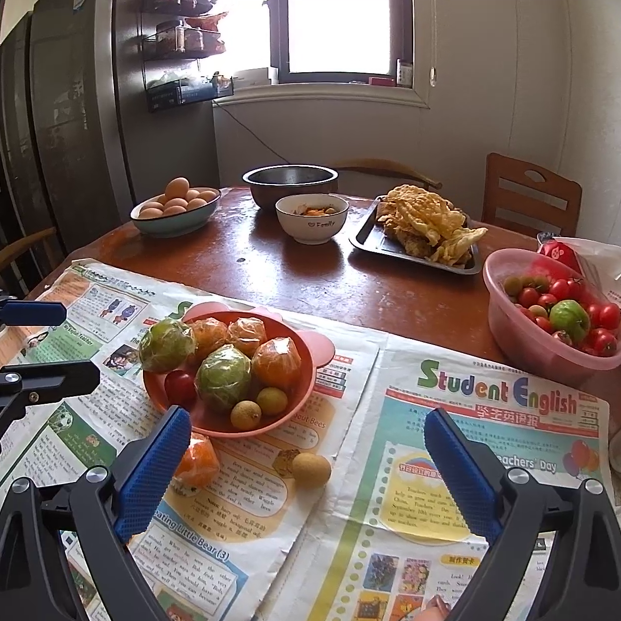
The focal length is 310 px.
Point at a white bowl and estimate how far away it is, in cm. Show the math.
Location: (311, 231)
Edges: (278, 219), (345, 219)
Size in the image = 345 − 278 = 67 px
Actual size ≈ 10.1 cm
Depth = focal length × actual size / size in the image = 310 × 10.1 / 67 = 46.7 cm
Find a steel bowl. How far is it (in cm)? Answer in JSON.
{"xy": [281, 174], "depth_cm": 63.2}
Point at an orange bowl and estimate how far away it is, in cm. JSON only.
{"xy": [314, 348], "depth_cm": 26.9}
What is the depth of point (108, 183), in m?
0.723
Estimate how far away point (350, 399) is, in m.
0.256
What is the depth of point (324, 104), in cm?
100.1
